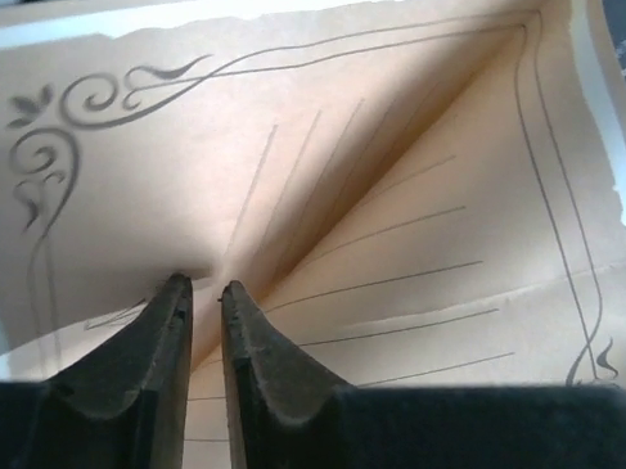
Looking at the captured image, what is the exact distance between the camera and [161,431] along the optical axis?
0.257 ft

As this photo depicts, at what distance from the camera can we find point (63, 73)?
75mm

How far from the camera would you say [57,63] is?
73 mm

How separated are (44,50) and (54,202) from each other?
3.1cm

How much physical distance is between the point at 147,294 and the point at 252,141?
1.97 inches

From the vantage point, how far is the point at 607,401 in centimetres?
3.7

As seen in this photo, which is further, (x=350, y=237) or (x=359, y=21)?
(x=350, y=237)

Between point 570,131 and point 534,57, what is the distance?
0.018 meters

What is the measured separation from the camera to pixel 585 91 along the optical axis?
0.119 m

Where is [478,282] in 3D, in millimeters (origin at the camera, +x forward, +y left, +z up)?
(130, -35, -10)

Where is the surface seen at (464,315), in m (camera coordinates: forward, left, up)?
(0.131, -0.033, -0.018)

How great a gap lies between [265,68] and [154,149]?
0.98 inches

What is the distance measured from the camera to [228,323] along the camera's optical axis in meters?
0.117

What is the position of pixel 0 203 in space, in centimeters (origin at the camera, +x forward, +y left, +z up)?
(8.6, 5.2, 0.5)

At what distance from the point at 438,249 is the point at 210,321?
6.8 centimetres

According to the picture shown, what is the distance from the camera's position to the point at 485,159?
12.9cm

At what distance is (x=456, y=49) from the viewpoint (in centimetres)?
12.8

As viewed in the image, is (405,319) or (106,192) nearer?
(106,192)

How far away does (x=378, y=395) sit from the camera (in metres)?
0.035

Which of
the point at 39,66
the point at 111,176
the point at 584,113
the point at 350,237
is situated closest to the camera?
the point at 39,66

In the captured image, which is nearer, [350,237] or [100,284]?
[100,284]

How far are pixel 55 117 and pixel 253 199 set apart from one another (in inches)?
2.25

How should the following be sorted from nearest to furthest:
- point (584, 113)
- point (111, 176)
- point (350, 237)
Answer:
point (111, 176) → point (584, 113) → point (350, 237)
